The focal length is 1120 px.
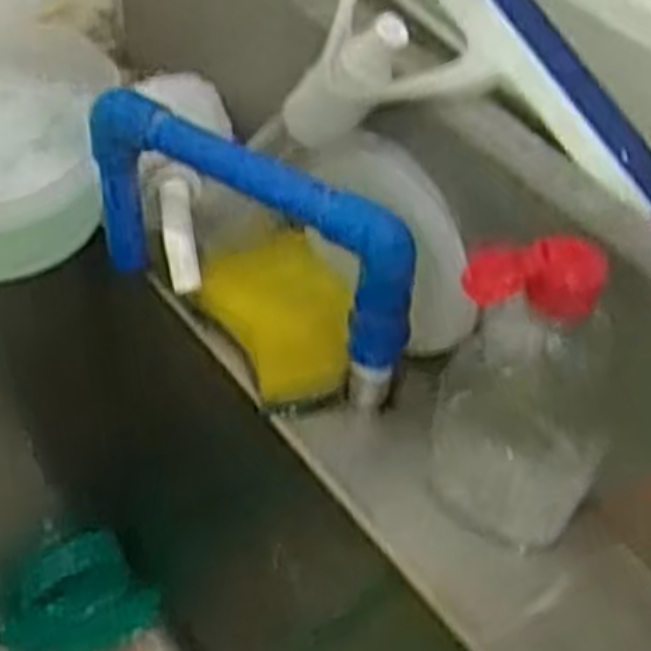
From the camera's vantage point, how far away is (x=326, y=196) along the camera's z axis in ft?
1.584

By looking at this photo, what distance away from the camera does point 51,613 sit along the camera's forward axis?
864mm

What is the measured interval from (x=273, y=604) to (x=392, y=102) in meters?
0.507

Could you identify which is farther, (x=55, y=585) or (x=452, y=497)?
(x=55, y=585)

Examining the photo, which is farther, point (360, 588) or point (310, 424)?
point (360, 588)

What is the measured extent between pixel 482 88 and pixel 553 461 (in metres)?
0.164

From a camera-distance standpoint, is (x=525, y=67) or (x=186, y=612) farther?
(x=186, y=612)

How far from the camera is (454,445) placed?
0.507 meters

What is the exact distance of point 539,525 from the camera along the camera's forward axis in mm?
507

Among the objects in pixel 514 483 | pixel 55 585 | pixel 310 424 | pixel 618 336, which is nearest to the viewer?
pixel 618 336

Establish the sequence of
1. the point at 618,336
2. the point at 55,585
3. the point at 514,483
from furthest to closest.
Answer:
the point at 55,585
the point at 514,483
the point at 618,336

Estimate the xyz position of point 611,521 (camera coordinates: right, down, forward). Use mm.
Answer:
(124, 85, 493)

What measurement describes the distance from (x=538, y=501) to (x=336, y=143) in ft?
0.616

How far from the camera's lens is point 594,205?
440mm

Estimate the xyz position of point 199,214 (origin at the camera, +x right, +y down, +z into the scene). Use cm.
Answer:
(-7.1, -6.2, 62.2)

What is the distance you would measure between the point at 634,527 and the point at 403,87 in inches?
8.41

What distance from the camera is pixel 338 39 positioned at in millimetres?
484

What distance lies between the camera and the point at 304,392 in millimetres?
543

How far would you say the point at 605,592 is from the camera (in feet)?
1.639

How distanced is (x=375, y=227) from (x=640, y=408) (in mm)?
134

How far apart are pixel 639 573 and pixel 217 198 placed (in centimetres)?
29.4

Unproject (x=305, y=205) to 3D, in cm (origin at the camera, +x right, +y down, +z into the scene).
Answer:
(-0.9, -5.3, 48.7)

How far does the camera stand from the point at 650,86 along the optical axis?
1.643 feet
